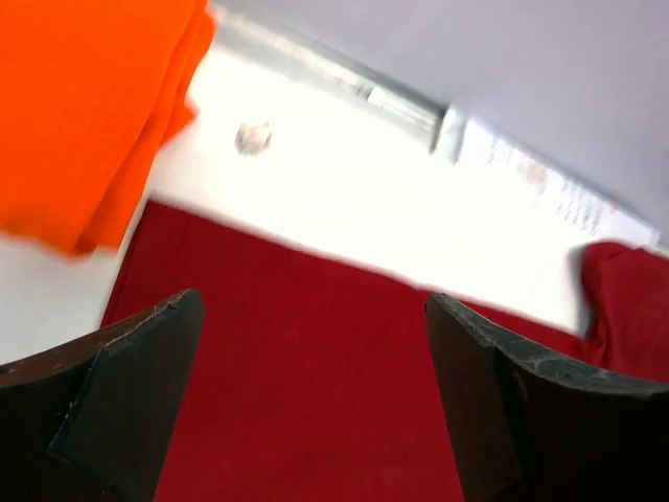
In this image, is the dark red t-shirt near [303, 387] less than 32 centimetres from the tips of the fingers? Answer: Yes
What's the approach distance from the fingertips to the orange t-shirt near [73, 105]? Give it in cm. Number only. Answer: 11.2
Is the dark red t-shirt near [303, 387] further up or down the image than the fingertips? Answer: Down
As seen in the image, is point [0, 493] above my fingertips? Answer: No
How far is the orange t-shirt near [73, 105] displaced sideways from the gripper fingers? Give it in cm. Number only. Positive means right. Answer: -12.8
